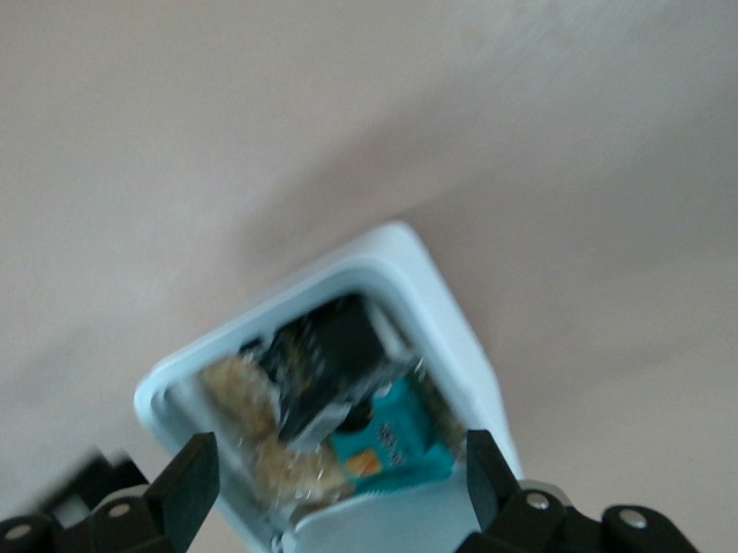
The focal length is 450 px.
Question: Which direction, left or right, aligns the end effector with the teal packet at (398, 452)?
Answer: Pretty sure it's right.

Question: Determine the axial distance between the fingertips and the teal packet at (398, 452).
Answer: Something like 5.6 cm.

